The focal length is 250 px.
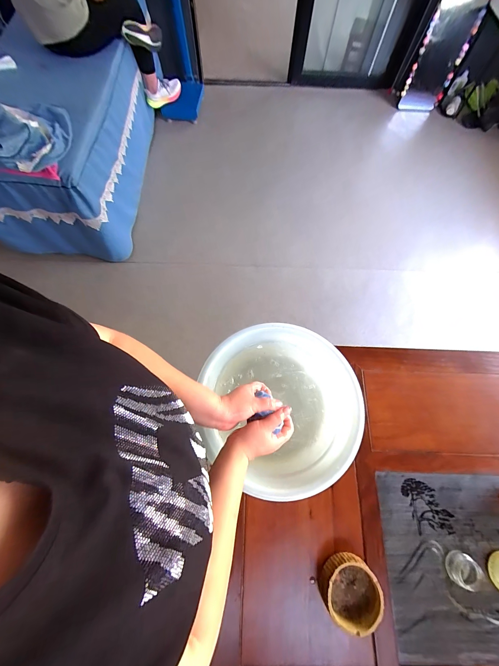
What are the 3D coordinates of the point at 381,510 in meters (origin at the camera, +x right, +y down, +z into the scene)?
(0.328, 0.440, 0.628)

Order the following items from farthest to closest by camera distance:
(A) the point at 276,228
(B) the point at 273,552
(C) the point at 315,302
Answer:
1. (A) the point at 276,228
2. (C) the point at 315,302
3. (B) the point at 273,552

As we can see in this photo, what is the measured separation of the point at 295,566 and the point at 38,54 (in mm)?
2424

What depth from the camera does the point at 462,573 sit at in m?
0.59

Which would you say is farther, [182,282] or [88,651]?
[182,282]

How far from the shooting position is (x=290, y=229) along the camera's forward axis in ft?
6.28

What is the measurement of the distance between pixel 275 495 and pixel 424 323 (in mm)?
1510

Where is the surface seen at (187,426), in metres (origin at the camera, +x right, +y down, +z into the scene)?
(-0.085, 0.129, 0.346)

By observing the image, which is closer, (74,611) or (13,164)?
(74,611)

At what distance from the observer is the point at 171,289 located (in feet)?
5.46

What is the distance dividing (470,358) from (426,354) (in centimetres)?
13.0

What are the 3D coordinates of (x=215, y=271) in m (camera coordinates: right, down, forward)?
(-0.219, -0.402, 1.643)

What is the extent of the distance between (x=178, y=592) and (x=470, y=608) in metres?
0.75

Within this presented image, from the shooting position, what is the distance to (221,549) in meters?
0.36

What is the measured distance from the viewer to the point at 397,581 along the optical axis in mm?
584

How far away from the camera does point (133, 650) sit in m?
0.18

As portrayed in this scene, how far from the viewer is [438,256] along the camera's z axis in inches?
68.96

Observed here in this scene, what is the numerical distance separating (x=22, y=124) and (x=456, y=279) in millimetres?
2462

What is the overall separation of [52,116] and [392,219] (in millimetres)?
1943

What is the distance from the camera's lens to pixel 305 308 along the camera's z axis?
166.9 centimetres

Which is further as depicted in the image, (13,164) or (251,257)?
(251,257)

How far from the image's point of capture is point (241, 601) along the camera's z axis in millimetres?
561

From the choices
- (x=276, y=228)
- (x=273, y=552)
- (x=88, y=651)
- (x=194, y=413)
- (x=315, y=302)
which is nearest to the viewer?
(x=88, y=651)
